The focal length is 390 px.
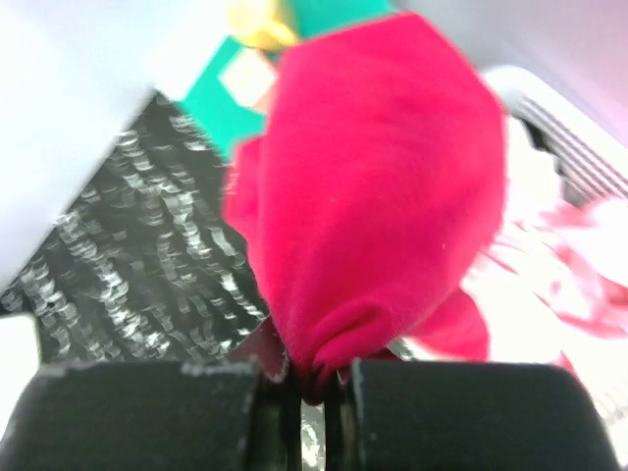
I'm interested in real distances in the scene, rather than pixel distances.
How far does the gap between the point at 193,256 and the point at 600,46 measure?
57.8cm

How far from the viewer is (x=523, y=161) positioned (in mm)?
416

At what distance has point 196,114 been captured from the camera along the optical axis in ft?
2.072

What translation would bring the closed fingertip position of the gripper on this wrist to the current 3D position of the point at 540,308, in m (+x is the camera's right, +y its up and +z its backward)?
(0.236, -0.053, -0.252)

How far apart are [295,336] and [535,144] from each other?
42.4 centimetres

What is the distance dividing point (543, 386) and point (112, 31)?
66.3 centimetres

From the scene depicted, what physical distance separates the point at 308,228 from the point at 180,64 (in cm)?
64.8

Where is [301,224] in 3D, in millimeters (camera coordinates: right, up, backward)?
(-5, 4, -108)

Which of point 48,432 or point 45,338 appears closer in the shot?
point 48,432

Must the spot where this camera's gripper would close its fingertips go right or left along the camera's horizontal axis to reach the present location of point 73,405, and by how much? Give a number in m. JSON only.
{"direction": "left", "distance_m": 0.018}

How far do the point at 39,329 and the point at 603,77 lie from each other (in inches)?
38.35

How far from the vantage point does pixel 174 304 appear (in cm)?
66.0

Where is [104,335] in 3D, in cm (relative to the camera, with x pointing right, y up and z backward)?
(-40.2, -18.0, -71.9)

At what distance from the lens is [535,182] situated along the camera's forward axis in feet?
1.380

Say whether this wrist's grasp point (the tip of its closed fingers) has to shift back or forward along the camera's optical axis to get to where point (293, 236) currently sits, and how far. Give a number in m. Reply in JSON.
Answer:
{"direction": "back", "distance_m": 0.042}

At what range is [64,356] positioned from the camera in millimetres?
758

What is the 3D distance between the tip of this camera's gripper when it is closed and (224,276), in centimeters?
50.0

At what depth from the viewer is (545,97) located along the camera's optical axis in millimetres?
368

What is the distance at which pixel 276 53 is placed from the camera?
0.538 meters

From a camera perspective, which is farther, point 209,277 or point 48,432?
point 209,277

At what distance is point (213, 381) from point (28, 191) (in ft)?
2.627

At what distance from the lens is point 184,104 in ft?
2.097

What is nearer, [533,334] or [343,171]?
[343,171]

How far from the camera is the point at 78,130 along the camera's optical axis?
0.626 m

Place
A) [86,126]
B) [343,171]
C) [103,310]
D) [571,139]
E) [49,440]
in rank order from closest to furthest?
[49,440] < [343,171] < [571,139] < [86,126] < [103,310]

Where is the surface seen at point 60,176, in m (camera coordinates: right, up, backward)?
(-0.457, 0.113, -0.675)

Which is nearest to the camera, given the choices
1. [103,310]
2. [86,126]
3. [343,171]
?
[343,171]
